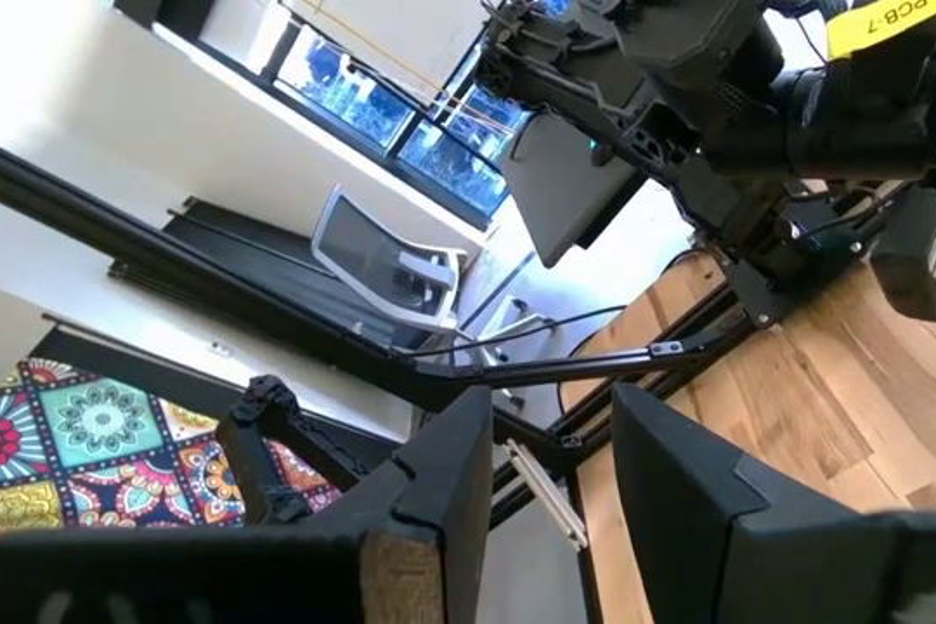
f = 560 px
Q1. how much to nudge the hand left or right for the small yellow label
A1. 135 mm to the right

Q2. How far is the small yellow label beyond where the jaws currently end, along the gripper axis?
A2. 141 mm

